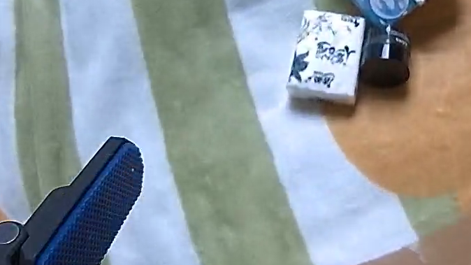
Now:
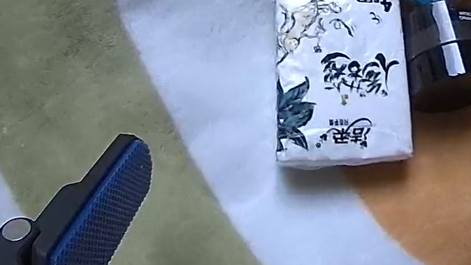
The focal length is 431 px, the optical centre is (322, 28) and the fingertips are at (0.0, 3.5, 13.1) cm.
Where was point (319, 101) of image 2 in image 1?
[311, 62]
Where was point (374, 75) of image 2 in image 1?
[341, 55]
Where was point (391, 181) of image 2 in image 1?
[344, 114]
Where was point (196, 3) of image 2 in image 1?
[266, 13]
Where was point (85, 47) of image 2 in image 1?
[207, 23]
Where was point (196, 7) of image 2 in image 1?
[265, 15]
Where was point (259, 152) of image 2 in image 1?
[279, 87]
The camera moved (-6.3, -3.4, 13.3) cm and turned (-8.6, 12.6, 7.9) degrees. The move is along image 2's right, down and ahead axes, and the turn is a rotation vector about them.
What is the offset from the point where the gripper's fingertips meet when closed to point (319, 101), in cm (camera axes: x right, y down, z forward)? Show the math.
Same point in image 1: (311, 62)
Lens distortion: small
With the camera's turn undone = (311, 62) rotated by (8.6, -12.6, -7.9) degrees = (215, 5)
Shift in x = 215 - 319 = -104 px
Pixels from centre = 215 - 322 = -107 px
Depth = (focal length · move right - pixels from centre · move ahead) / shift = (431 · (-6.3) - (-107) · 13.3) / (-104) = (-2715.3 - (-1423.1)) / (-104) = -1292.2 / (-104) = 12.4 cm
Right of the camera = (x - centre x) · depth / focal length = (319 - 322) · 12.4 / 431 = -0.1 cm
Down from the camera = (y - centre y) · depth / focal length = (101 - 28) · 12.4 / 431 = 2.1 cm
From the fingertips = (right, down, depth) - fingertips = (-0.1, 2.1, 12.4) - (0.0, 3.5, 13.1) = (-0.1, -1.4, -0.7) cm
Is that point where the fingertips would close? maybe
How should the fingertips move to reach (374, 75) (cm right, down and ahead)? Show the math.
Same point in image 1: (341, 55)
Lens distortion: small
With the camera's turn undone = (341, 55) rotated by (8.6, -12.6, -7.9) degrees = (245, -6)
Shift in x = 245 - 374 = -129 px
Pixels from centre = 245 - 322 = -77 px
Depth = (focal length · move right - pixels from centre · move ahead) / shift = (431 · (-6.3) - (-77) · 13.3) / (-129) = (-2715.3 - (-1024.1)) / (-129) = -1691.2 / (-129) = 13.1 cm
Right of the camera = (x - centre x) · depth / focal length = (374 - 322) · 13.1 / 431 = 1.6 cm
Down from the camera = (y - centre y) · depth / focal length = (75 - 28) · 13.1 / 431 = 1.4 cm
From the fingertips = (right, down, depth) - fingertips = (1.6, 1.4, 13.1) - (0.0, 3.5, 13.1) = (1.6, -2.1, 0.0) cm
Is that point where the fingertips would close? no
